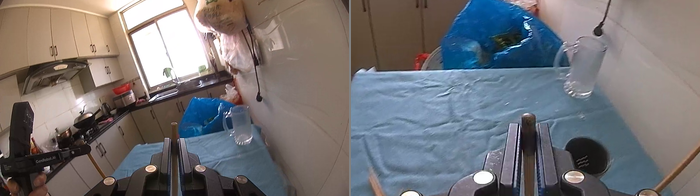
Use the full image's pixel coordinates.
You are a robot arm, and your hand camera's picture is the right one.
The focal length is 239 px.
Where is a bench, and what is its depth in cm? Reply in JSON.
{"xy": [422, 120], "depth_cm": 47.9}
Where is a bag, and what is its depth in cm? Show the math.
Position in the image: (492, 36)
Edges: (447, 30), (550, 29)
Size in the image = √((550 − 447)² + (30 − 29)²) = 103 px
Physical size ≈ 38.7 cm
Distance = focal length × physical size ÷ size in the image = 239 × 38.7 ÷ 103 = 89.8 cm
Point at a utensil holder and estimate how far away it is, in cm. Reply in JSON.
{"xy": [587, 157], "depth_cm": 38.6}
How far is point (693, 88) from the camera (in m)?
0.481
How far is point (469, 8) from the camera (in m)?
0.815
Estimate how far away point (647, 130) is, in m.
0.633
